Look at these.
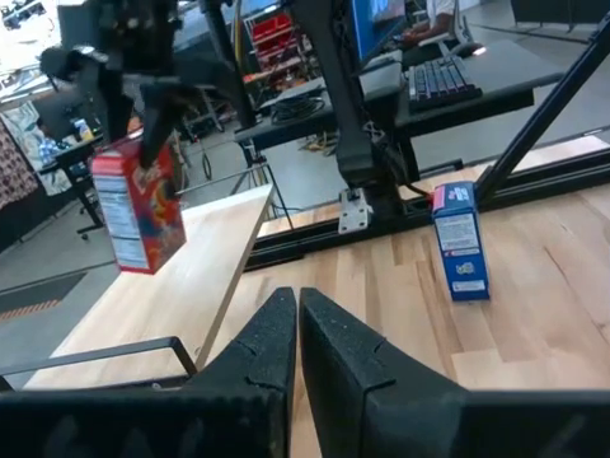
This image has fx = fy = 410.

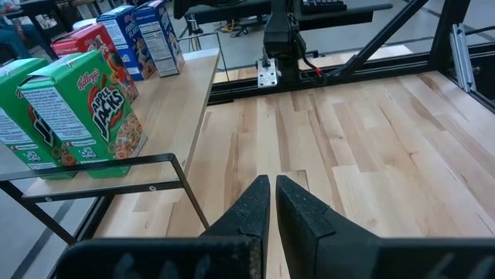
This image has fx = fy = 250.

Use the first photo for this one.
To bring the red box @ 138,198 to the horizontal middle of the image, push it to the right.
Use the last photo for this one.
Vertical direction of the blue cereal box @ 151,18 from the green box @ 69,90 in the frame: up
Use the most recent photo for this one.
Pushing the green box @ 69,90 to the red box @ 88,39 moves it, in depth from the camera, farther
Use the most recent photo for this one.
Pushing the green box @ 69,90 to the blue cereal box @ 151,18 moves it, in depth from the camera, farther
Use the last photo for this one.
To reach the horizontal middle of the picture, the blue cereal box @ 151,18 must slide right.
